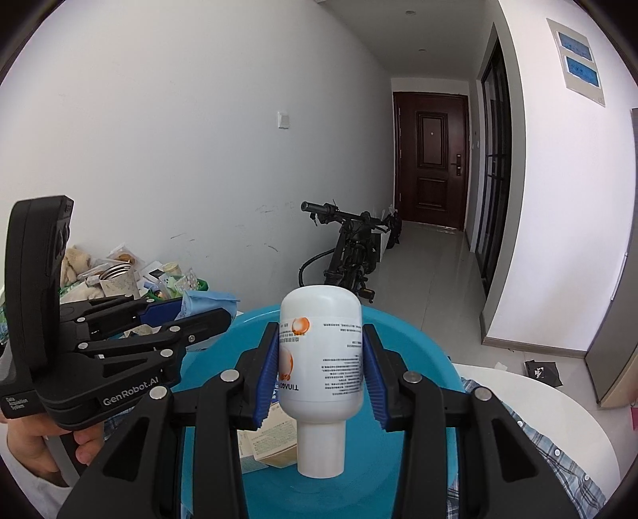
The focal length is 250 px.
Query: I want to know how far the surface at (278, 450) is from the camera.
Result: ~0.6 feet.
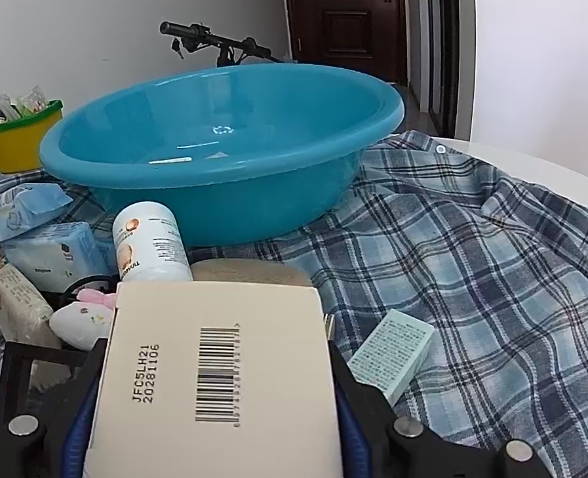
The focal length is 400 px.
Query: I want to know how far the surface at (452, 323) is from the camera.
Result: ~0.8 feet.
